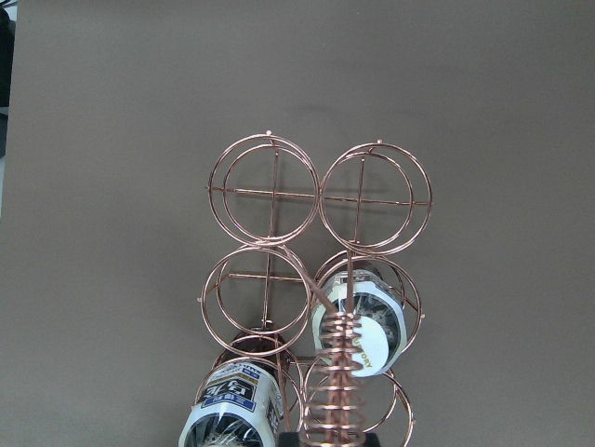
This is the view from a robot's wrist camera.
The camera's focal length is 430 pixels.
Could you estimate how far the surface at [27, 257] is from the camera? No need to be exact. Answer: About 45 cm
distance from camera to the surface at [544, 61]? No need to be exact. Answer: About 46 cm
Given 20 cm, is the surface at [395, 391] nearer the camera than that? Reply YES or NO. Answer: NO
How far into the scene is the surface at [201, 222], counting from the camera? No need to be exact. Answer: About 45 cm
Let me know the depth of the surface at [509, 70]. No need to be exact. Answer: About 46 cm
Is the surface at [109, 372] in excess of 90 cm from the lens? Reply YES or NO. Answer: NO
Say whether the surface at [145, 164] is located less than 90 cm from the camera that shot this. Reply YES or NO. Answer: YES
